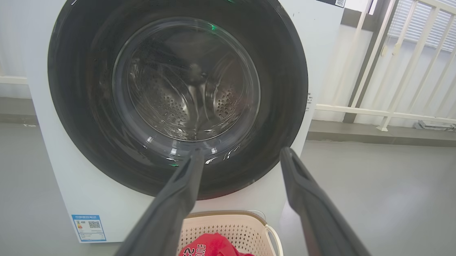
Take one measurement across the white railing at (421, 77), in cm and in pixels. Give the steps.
Actual size ≈ 90.0 cm
Opposite edges: (408, 119), (444, 4)
Size in the image = √((444 − 408)² + (119 − 4)²) = 121 px
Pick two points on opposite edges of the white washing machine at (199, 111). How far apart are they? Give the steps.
Actual size ≈ 58.1 cm
Opposite edges: (36, 111), (312, 111)
Size in the image = 312 − 36 = 276 px
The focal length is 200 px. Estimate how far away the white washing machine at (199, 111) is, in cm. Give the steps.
Depth = focal length × actual size / size in the image = 200 × 58.1 / 276 = 42.1 cm
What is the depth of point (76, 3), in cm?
29.6
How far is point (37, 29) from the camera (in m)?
0.320
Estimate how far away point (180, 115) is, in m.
0.487
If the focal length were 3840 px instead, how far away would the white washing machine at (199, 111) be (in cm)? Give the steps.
Depth = focal length × actual size / size in the image = 3840 × 58.1 / 276 = 808.3 cm
